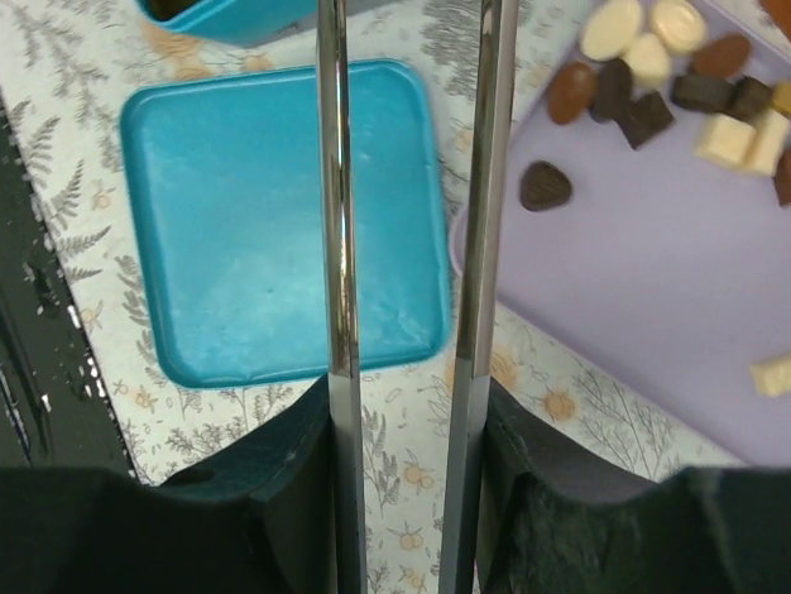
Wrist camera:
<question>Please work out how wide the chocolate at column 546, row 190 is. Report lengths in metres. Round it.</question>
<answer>0.03</answer>
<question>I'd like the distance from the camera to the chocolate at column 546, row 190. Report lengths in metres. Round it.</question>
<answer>0.32</answer>
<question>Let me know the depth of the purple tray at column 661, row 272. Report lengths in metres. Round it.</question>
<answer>0.35</answer>
